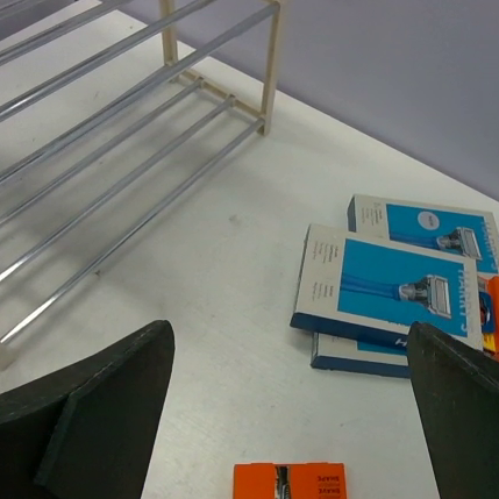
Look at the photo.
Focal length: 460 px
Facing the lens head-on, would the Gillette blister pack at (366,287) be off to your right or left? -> Left.
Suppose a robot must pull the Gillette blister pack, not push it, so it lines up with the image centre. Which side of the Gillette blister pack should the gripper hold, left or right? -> Left.
